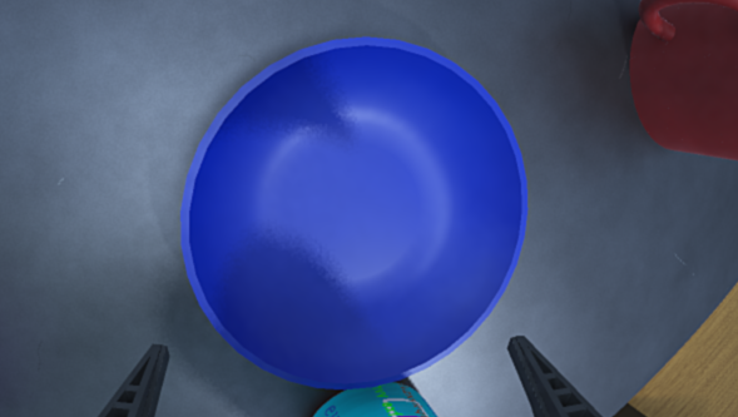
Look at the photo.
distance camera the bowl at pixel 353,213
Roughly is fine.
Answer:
21cm
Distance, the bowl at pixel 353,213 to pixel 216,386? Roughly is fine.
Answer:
10cm
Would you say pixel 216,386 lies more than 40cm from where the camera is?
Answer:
no
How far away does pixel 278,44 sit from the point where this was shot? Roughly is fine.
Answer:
19cm
